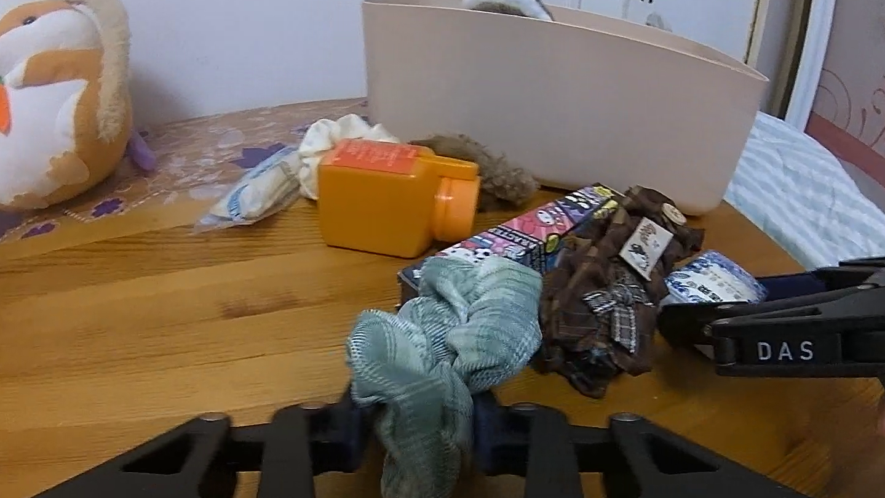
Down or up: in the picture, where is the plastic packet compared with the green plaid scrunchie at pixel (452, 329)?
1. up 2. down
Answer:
1
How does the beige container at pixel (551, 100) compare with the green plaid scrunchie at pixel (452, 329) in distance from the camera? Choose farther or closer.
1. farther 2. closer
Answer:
1
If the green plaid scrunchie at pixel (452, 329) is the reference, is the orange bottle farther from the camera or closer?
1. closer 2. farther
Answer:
2
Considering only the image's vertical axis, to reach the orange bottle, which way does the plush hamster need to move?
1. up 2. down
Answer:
2
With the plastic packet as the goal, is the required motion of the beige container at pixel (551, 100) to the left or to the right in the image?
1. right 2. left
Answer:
2
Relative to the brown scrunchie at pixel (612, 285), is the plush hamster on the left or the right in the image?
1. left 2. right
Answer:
1
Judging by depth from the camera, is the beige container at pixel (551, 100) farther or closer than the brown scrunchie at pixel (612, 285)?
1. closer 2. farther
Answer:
2
